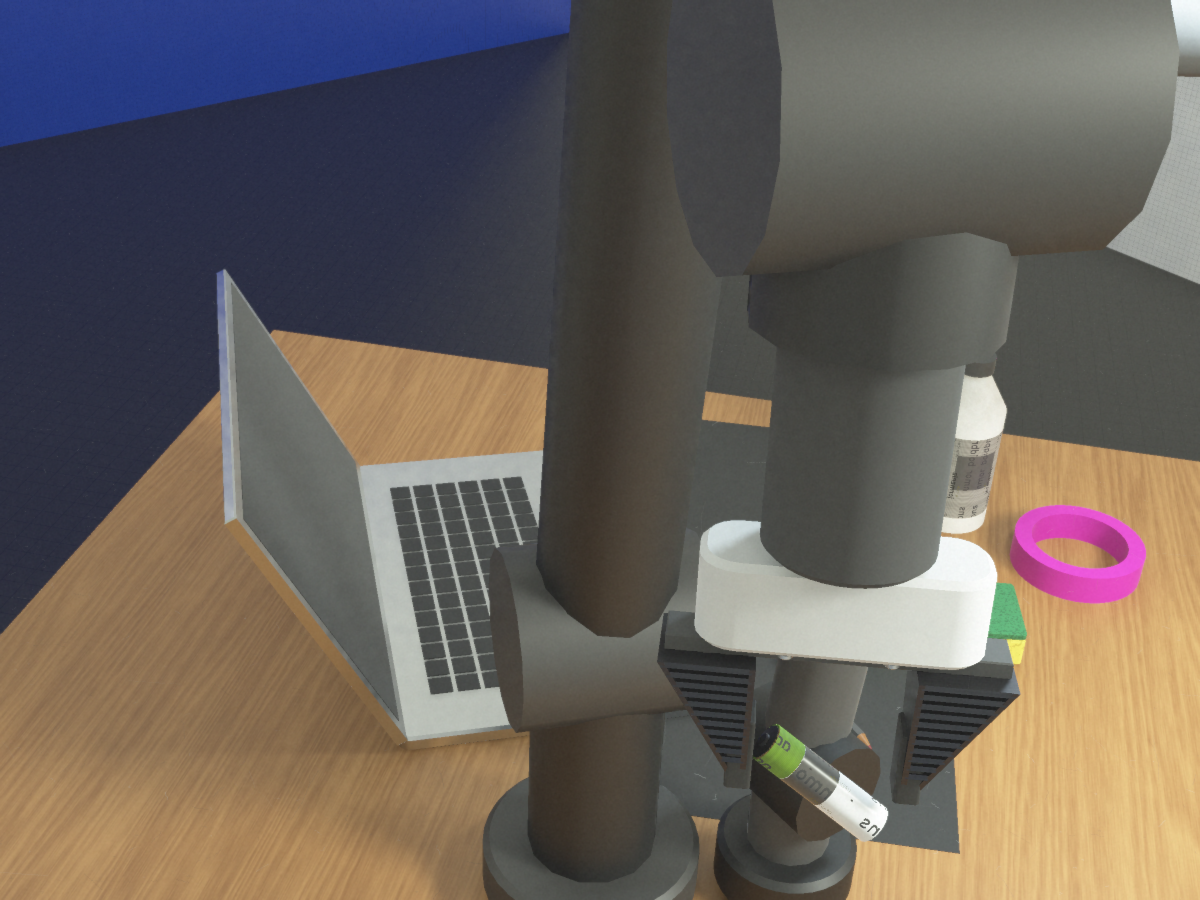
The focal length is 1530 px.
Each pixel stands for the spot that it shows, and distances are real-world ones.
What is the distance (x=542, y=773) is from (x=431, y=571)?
1.116 ft

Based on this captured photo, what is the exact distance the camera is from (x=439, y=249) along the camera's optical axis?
362.3 centimetres

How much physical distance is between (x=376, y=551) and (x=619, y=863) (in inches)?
15.64

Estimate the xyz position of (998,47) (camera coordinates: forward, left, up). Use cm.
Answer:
(38.1, -9.9, 10.0)

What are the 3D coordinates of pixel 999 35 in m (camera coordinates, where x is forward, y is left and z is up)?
(0.382, -0.099, 0.103)

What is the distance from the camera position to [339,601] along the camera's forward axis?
1026 mm

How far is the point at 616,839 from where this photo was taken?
0.875m

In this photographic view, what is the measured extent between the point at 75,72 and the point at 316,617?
11.695 feet

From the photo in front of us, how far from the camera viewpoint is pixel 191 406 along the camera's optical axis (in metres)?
2.961

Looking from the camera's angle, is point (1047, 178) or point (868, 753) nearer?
point (1047, 178)

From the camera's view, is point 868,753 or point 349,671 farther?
point 349,671

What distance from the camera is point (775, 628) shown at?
483 millimetres

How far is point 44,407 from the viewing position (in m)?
2.935

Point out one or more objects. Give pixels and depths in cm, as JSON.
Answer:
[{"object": "battery", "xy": [819, 783], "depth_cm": 51.7}]

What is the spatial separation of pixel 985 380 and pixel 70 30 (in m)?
3.473

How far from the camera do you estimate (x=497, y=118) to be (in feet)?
14.454

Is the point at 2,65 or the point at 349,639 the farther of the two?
the point at 2,65

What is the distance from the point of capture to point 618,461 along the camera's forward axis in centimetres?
71.5
